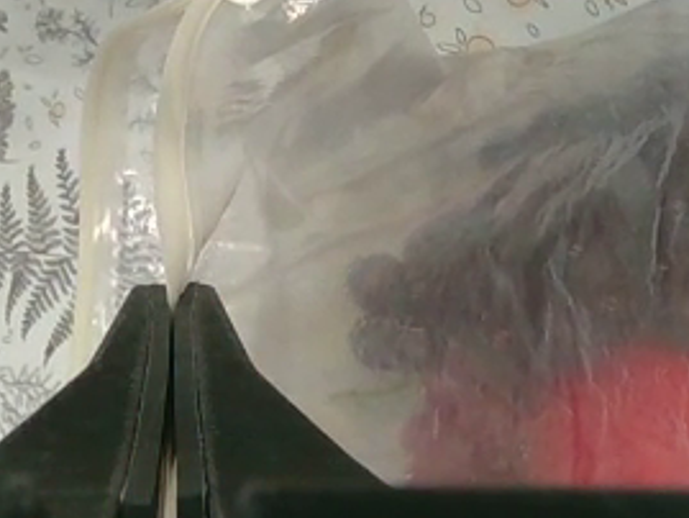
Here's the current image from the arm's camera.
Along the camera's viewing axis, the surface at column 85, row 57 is 46.3cm out.
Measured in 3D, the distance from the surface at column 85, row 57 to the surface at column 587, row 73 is 23.4cm.
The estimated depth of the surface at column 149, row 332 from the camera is 12.2cm.
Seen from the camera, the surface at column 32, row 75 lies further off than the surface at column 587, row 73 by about 12.1cm.
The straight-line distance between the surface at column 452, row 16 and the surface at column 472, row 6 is 0.9cm.
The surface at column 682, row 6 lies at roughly 36.0cm from the camera.
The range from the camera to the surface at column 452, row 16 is 39.5cm.
